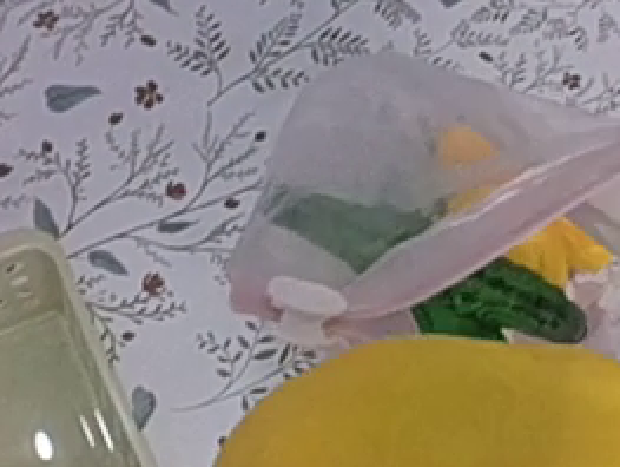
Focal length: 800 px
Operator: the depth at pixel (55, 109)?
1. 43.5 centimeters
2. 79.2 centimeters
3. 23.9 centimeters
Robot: 1
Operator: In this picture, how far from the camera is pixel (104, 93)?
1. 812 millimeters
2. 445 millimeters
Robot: 2
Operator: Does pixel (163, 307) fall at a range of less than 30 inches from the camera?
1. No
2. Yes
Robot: 2
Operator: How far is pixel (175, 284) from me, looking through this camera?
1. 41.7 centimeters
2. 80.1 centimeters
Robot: 1
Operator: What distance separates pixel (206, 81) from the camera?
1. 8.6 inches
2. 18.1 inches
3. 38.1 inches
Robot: 2
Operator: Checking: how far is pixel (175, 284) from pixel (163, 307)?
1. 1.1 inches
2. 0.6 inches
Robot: 2
